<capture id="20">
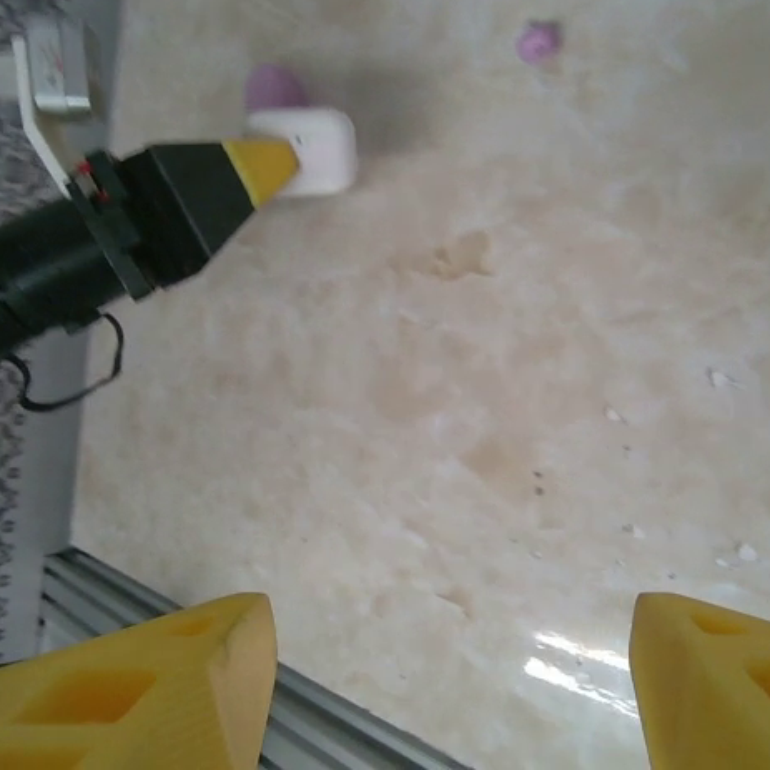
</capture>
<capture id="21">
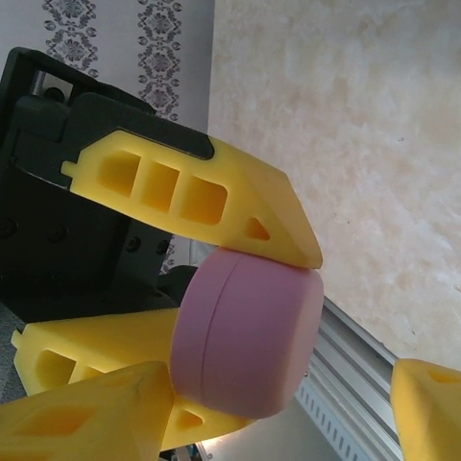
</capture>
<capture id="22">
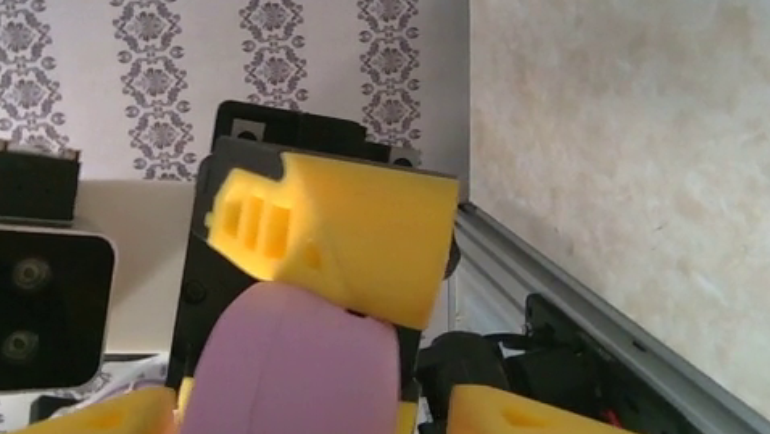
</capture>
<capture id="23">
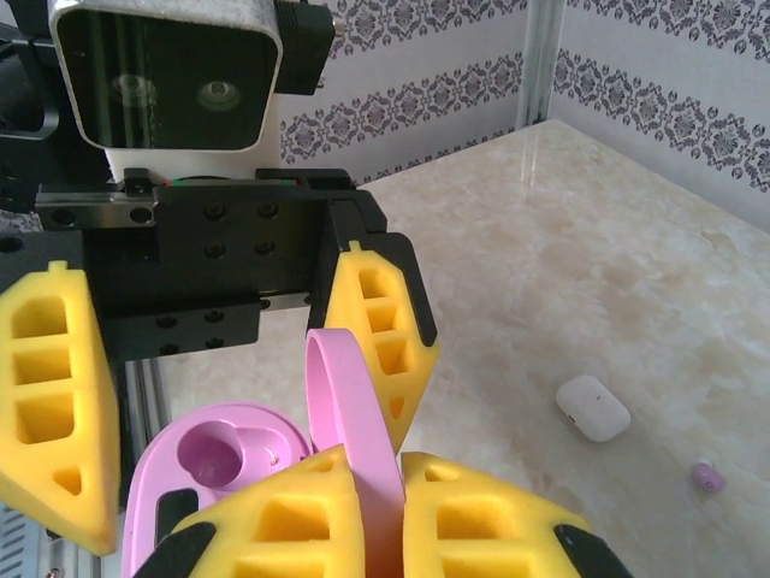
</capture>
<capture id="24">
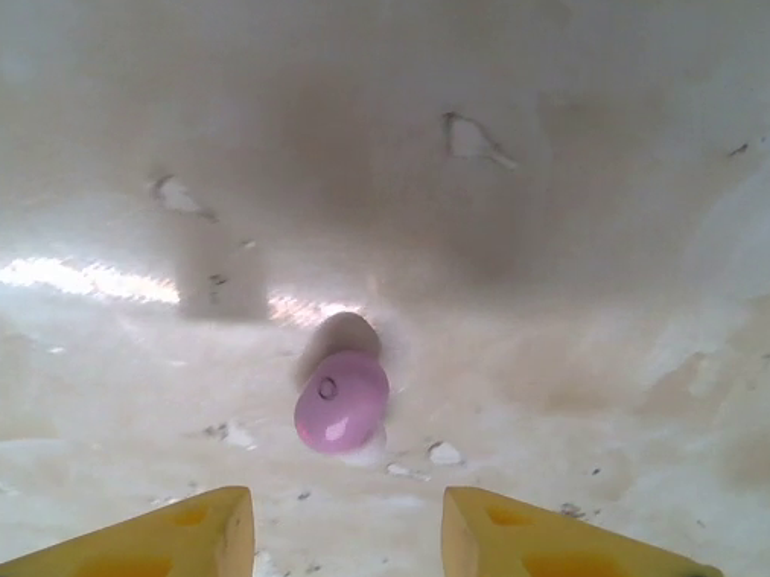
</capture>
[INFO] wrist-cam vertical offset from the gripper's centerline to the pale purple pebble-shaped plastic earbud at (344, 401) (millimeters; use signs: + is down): -5
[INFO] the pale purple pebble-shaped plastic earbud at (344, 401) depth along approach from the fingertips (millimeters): 23
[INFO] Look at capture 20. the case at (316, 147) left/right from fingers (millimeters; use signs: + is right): -69
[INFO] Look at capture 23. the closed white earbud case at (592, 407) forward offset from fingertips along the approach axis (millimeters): 256
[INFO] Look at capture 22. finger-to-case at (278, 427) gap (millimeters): 14
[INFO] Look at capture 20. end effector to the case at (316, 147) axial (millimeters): 292
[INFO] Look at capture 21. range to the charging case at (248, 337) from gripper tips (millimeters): 22
